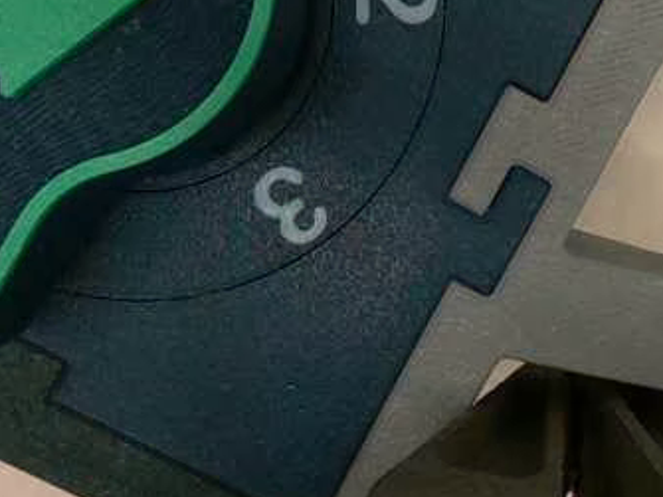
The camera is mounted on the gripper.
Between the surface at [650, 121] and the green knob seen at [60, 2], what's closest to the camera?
green knob seen at [60, 2]
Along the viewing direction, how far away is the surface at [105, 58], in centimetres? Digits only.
8.7
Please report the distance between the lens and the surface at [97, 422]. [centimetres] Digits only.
10.8
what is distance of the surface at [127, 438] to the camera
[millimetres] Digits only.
108
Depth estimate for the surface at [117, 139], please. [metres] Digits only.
0.089
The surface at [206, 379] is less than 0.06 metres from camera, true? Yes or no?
No
